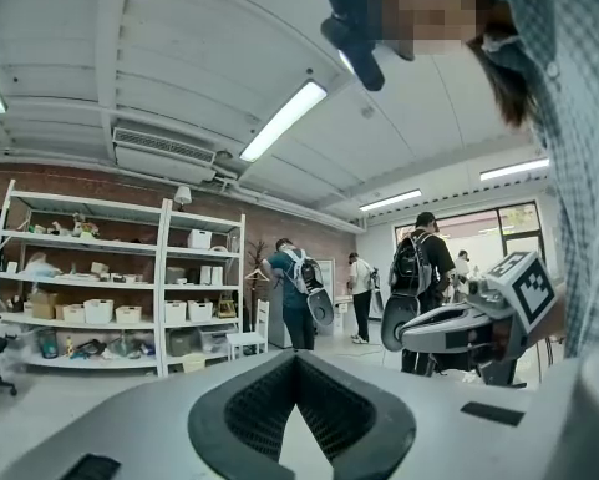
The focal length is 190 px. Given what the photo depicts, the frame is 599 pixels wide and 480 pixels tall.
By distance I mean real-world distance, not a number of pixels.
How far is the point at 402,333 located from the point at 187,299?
9.033 feet

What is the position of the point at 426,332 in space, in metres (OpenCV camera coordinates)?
(0.147, 0.102, 0.177)

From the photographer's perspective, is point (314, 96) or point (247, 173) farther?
point (247, 173)

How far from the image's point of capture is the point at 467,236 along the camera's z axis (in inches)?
134.13

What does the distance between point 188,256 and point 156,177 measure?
4.043ft

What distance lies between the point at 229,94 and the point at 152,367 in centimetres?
306.5

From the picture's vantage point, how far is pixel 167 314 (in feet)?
5.44

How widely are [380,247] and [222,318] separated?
13.725 ft

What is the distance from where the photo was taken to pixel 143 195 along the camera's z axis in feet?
7.14

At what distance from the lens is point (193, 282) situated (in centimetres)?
215.2

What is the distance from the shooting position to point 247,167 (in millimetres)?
2736

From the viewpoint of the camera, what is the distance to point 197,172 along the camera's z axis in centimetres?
234.1

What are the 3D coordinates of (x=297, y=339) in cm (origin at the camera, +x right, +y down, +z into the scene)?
(-2.7, 131.8, 227.9)

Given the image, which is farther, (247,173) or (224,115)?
(247,173)

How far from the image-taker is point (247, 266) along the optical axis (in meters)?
3.00

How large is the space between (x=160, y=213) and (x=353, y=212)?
406.0 centimetres

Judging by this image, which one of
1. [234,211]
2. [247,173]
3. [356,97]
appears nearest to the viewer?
[356,97]

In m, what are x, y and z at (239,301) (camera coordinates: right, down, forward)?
(-0.762, 0.770, 2.241)

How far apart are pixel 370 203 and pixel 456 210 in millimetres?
2203

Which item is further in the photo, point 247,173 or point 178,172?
point 247,173

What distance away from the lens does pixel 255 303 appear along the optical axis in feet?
9.11

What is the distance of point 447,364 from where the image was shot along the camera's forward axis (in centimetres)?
18.5

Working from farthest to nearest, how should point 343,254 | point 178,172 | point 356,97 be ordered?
point 343,254 > point 178,172 > point 356,97
